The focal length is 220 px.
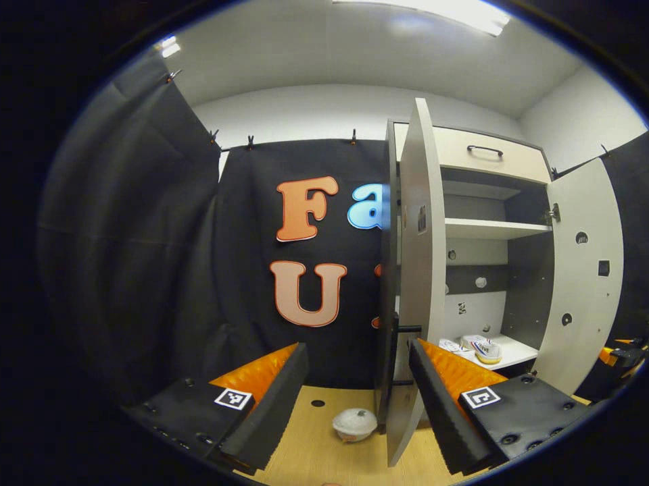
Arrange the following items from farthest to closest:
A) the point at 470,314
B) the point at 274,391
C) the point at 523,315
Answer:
the point at 470,314, the point at 523,315, the point at 274,391

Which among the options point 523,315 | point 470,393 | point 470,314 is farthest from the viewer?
point 470,314

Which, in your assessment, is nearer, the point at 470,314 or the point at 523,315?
the point at 523,315

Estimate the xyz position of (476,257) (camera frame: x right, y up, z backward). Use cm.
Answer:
(59.6, -6.6, -69.6)

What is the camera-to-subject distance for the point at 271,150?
3.092 feet

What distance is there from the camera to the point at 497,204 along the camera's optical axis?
0.690 m

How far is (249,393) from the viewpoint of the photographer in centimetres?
7.2

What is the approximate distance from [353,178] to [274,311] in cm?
71.4

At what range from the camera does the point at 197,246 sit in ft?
2.517

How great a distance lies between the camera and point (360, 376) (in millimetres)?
769

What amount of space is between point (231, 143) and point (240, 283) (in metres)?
0.864

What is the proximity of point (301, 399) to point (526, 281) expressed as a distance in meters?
1.085

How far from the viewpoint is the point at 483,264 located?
68.7 cm

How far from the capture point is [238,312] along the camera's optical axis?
0.820m

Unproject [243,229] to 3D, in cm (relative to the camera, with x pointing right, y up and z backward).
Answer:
(-35.4, 6.4, -88.7)

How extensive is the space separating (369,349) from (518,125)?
299.0 centimetres

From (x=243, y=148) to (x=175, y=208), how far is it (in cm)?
51.1

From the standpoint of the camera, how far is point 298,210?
0.874m

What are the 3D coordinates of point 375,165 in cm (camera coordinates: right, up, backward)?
(21.9, 40.0, -89.1)

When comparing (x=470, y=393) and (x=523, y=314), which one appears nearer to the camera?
(x=470, y=393)

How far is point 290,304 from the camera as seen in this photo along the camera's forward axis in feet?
2.697

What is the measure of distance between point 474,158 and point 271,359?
650 millimetres

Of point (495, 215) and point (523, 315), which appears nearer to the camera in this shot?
point (523, 315)
